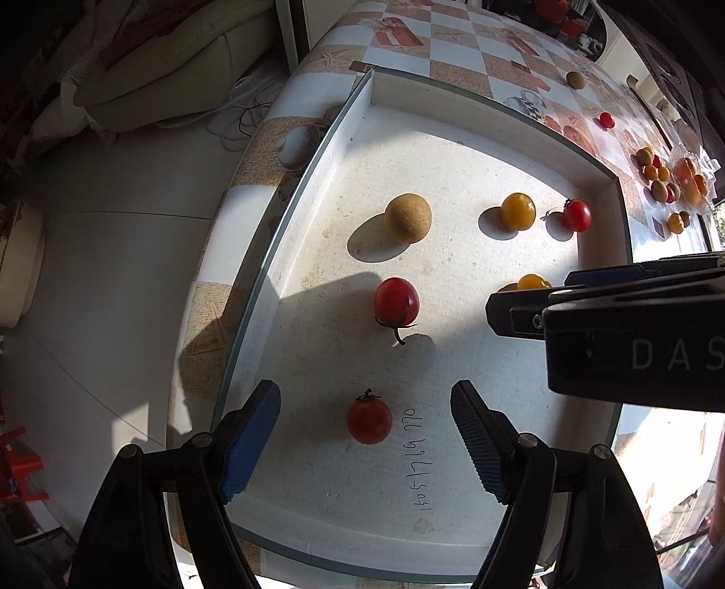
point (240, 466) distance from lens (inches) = 2.8
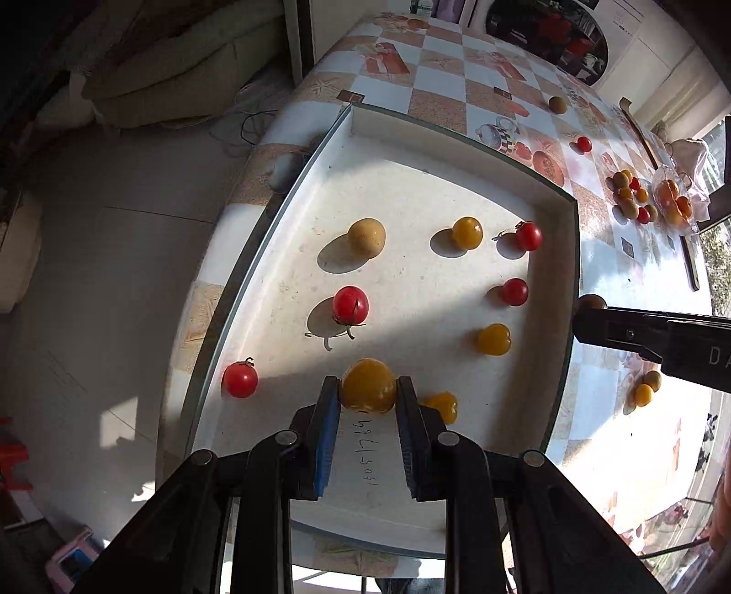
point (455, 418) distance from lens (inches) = 6.2
